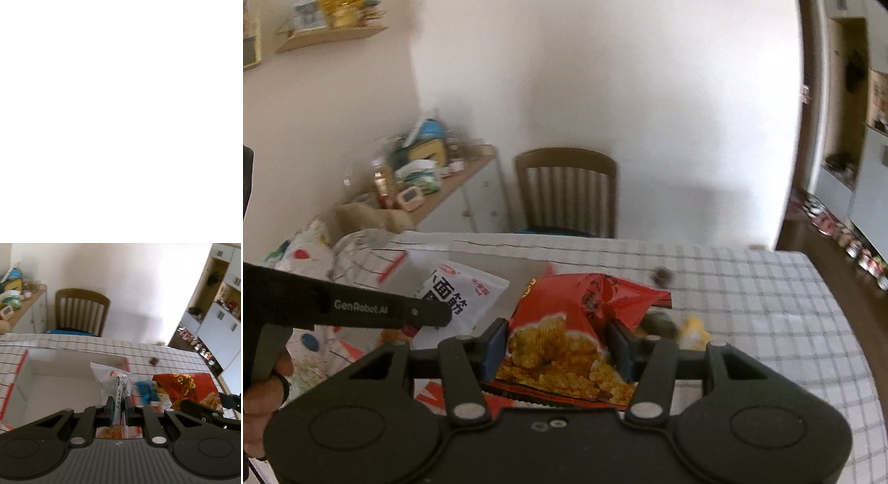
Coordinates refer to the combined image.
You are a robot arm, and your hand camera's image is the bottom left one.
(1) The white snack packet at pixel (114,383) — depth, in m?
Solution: 0.14
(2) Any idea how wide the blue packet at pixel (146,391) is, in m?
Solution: 0.05
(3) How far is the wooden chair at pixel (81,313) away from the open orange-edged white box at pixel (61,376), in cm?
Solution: 79
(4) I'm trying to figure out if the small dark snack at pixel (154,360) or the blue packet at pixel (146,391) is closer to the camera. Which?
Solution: blue packet
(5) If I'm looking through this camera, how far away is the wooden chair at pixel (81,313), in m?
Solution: 1.02
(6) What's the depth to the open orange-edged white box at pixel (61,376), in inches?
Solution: 15
